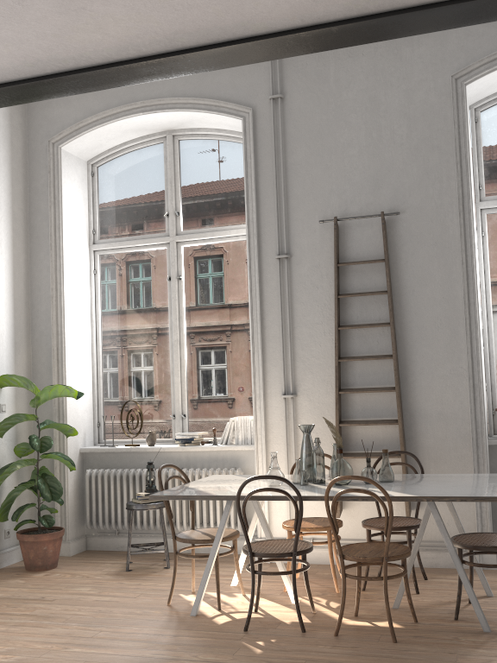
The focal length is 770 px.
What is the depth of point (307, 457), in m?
5.190
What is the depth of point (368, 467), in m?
4.944
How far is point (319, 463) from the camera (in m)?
5.066
